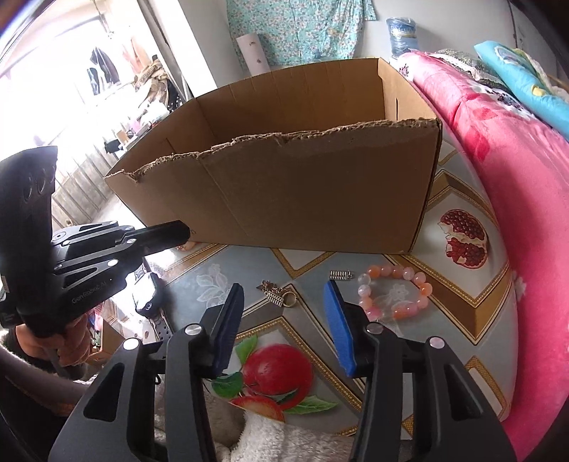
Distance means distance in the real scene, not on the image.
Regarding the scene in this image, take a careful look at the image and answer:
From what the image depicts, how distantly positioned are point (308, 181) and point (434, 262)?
0.119 m

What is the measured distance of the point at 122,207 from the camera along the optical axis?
1.490 metres

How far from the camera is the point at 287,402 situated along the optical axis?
0.116 meters

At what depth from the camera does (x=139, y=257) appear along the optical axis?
131 millimetres

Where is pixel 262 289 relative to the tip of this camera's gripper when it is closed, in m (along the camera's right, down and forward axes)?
(-0.018, 0.009, 0.048)

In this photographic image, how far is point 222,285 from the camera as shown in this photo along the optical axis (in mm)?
191

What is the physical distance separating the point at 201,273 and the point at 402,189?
0.189 meters

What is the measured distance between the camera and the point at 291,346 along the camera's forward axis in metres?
0.141

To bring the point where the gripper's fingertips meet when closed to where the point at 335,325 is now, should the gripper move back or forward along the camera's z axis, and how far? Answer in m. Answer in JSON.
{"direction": "back", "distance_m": 0.039}

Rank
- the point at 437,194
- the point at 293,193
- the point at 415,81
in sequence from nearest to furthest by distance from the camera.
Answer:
the point at 293,193 < the point at 437,194 < the point at 415,81

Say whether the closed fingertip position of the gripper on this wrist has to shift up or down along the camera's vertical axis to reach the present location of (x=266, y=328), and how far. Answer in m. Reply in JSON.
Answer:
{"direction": "down", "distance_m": 0.034}

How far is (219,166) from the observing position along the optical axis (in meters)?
0.127

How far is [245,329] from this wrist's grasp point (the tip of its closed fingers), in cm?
5.6

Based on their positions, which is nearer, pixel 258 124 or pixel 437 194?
pixel 437 194

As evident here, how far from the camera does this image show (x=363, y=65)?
0.202 m

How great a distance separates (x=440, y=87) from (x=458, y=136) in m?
0.181

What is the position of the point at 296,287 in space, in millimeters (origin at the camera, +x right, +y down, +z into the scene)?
(12, 41, 170)

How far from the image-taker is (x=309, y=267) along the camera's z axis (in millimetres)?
178

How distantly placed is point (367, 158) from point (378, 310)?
0.101 meters

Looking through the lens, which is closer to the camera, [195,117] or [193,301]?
[193,301]

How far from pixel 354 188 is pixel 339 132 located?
36 mm

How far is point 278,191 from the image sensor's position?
0.444 ft

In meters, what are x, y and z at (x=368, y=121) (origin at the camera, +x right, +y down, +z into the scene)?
(0.125, -0.164, 0.268)

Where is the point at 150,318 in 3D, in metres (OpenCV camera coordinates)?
(-0.132, 0.084, 0.180)

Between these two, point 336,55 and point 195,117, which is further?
point 336,55

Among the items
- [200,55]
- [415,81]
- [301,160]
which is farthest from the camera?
[200,55]
